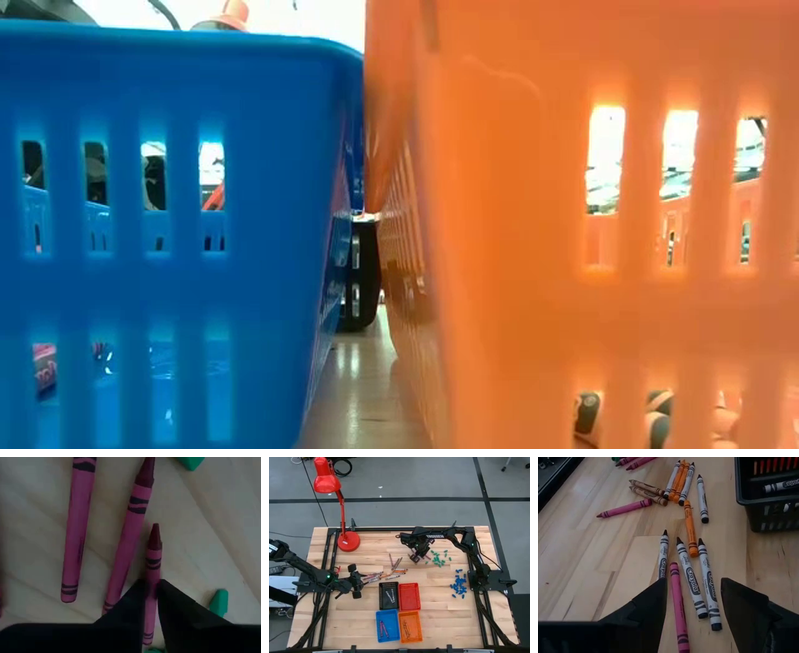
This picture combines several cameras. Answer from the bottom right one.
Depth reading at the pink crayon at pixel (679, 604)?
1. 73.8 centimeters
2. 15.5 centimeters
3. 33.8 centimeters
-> 2
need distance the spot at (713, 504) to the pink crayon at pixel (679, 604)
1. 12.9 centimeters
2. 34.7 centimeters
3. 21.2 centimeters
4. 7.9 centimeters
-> 1
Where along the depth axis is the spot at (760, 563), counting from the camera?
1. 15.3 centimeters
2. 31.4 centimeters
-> 1
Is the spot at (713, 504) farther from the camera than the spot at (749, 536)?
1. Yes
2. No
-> 1
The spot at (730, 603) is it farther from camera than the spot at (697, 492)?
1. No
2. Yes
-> 1
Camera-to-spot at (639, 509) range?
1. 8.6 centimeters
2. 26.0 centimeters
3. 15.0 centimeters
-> 2
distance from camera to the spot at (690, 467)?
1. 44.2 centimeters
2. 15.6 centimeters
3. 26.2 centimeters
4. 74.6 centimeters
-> 3
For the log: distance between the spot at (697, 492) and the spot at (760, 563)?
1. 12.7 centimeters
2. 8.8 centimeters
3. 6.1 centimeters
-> 1
